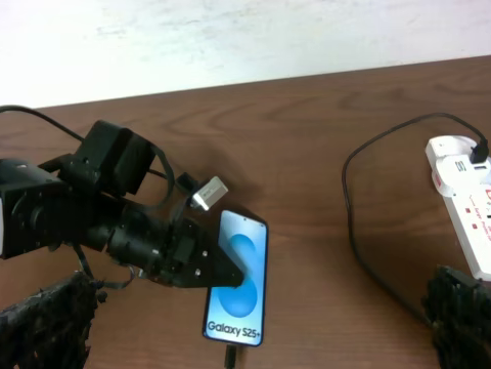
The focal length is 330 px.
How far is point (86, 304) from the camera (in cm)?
8.9
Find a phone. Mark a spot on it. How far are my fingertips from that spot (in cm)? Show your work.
Where the fingertips would meet: pixel (252, 305), depth ≈ 9.5 cm
Phone: pixel (234, 302), depth ≈ 37.9 cm
Ahead = object depth - fingertip depth = 37.9 - 9.5 = 28.4 cm
Right of the fingertips ≈ -2.1 cm
Down from the fingertips ≈ 10.2 cm
Straight-line distance = √(ahead² + right² + down²) = √(28.4² + (-2.1)² + 10.2²) = 30.2 cm
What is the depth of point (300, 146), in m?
0.56
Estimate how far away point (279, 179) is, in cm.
52.1
